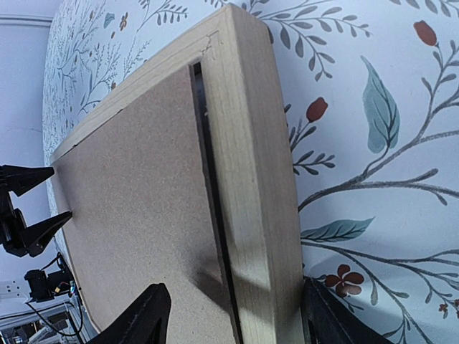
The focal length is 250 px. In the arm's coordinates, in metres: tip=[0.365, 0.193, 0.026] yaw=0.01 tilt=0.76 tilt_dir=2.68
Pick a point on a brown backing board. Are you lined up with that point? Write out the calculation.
Brown backing board: pixel (131, 182)
Spot straight below the gripper: (234, 296)
Error right in the image ~ -0.072 m
Error up in the image ~ 0.042 m
Image right, in the arm's axes = (cos(yaw), sin(yaw)) = (cos(0.01), sin(0.01)) = (1.000, 0.010)
Image up, in the arm's axes = (-sin(yaw), cos(yaw)) = (-0.010, 1.000)
Move = error right * image right + error up * image up = -0.072 * (1.000, 0.010) + 0.042 * (-0.010, 1.000) = (-0.072, 0.041) m
Goal = tip + move = (0.365, 0.193) + (-0.072, 0.041) = (0.293, 0.234) m
Length of the move = sqrt((-0.072)**2 + 0.041**2) = 0.083 m
Lined up (within 0.02 m)? 0.083 >= 0.02, so no
